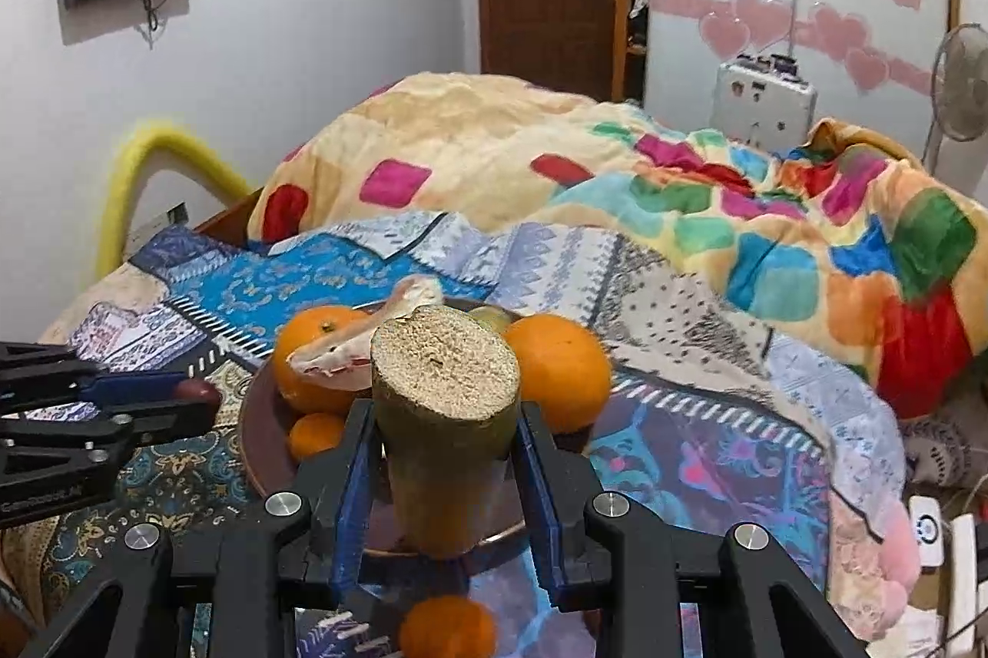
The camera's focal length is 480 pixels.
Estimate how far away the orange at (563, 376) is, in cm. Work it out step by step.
Physical span ≈ 5.8 cm
Edges: (546, 314), (579, 429)
Apparent span = √((579 − 546)² + (429 − 314)²) = 120 px
Depth = focal length × physical span / apparent span = 480 × 5.8 / 120 = 23.2 cm
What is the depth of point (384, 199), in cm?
62.6
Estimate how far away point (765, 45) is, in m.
1.35
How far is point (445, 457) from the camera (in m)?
0.10
